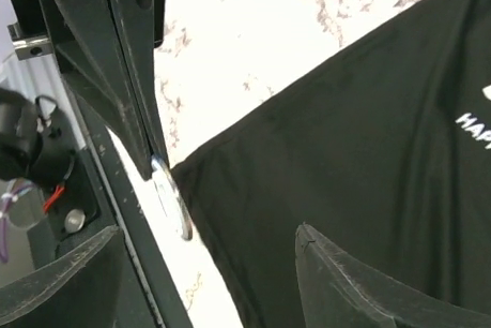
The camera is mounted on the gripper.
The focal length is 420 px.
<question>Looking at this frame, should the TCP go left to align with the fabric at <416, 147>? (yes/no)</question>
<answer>no</answer>
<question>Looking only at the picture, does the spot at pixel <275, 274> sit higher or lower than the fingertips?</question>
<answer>lower</answer>
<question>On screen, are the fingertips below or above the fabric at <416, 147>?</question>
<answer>below</answer>
